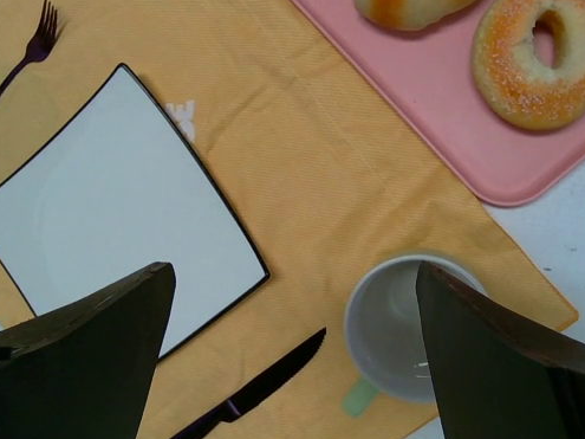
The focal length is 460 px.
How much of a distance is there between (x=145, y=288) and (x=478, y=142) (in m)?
0.27

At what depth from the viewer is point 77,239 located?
0.42m

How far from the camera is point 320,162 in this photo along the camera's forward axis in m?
0.36

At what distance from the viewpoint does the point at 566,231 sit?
31.4 cm

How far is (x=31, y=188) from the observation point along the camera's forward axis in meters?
0.43

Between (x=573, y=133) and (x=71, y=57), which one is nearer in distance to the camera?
(x=573, y=133)

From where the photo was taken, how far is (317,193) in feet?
1.18

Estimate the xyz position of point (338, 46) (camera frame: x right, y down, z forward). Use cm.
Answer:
(3.5, -13.0, 34.7)

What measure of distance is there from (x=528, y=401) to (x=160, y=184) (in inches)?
13.99

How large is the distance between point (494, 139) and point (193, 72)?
0.803ft

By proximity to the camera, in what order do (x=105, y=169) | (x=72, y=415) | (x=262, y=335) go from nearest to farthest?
(x=72, y=415), (x=262, y=335), (x=105, y=169)

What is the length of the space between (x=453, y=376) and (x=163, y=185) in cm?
32.1

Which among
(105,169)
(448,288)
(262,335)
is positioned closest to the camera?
(448,288)

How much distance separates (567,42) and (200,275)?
310 millimetres

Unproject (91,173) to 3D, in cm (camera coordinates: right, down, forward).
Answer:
(-17.5, -4.0, 41.0)

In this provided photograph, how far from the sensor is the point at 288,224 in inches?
14.46

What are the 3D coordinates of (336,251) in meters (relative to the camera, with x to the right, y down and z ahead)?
(0.034, 0.025, 0.357)

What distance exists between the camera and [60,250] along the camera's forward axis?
1.381ft

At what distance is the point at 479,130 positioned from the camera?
12.84 inches

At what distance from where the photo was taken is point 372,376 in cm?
25.9

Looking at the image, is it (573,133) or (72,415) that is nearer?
(72,415)

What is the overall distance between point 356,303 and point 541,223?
15.6cm
